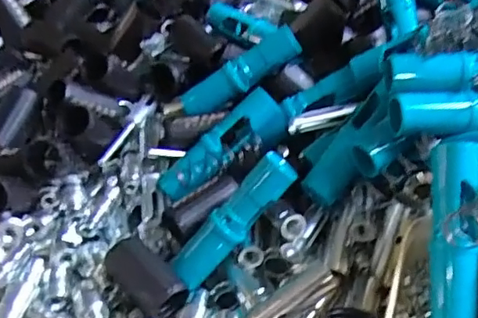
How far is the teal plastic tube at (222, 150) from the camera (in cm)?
47.5
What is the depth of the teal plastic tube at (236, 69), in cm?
50.8
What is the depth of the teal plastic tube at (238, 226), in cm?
41.4
